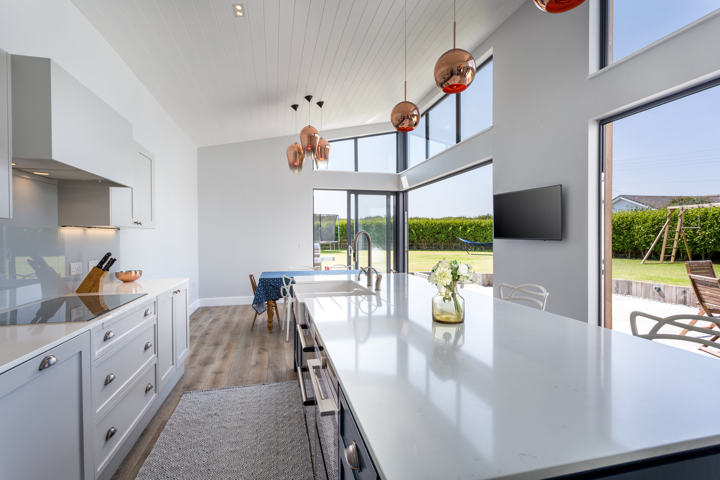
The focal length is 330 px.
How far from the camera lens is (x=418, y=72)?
15.2ft

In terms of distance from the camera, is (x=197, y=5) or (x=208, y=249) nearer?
(x=197, y=5)

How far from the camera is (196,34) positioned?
2598 mm

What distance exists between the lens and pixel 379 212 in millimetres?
7000

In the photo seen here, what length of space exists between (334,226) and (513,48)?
425cm

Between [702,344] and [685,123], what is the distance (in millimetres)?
1862

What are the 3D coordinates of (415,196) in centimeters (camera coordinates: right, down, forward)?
(111, -88, 666)

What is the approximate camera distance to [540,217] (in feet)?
10.5

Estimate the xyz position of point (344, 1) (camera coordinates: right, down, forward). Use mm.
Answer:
(-121, -1877, 2613)

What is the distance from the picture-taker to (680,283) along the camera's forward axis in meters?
2.34

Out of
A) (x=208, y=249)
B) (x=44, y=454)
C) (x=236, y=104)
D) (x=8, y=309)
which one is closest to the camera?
(x=44, y=454)

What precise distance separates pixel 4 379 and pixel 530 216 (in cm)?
368

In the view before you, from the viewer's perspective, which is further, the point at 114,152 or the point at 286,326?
the point at 286,326

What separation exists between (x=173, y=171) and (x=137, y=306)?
117 inches

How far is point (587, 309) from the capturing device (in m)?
2.78

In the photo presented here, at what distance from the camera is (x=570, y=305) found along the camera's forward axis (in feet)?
9.68

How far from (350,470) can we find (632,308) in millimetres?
2830

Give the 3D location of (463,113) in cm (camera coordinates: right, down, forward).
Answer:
(148, -181, 475)

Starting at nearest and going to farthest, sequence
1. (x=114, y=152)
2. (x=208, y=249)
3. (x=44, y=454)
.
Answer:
(x=44, y=454) < (x=114, y=152) < (x=208, y=249)

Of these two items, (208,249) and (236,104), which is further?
(208,249)

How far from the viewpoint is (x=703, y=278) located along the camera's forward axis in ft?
7.09

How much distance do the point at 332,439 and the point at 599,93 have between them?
10.3 ft

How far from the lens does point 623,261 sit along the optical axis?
105 inches
